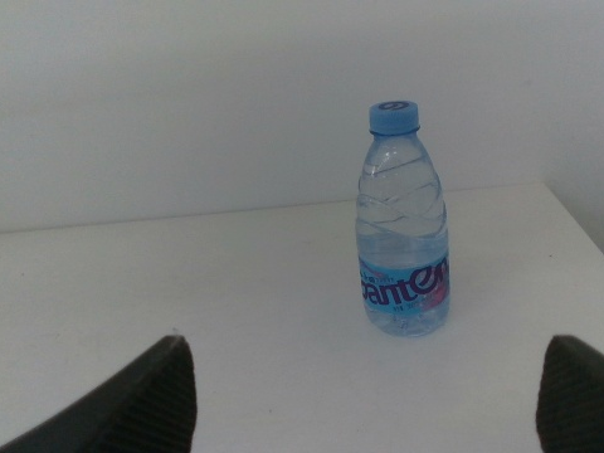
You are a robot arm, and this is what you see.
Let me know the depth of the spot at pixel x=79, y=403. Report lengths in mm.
Roughly 90 millimetres.

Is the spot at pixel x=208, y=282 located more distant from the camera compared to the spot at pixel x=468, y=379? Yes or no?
Yes.

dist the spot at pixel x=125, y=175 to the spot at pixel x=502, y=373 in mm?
Roughly 467 millimetres.

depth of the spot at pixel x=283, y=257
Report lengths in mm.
Roughly 546 millimetres.

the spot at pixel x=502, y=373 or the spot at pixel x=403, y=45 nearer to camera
The spot at pixel x=502, y=373.

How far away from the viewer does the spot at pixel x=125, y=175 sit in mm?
Roughly 659 millimetres.

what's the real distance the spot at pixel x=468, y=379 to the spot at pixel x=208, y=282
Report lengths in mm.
Roughly 254 millimetres.

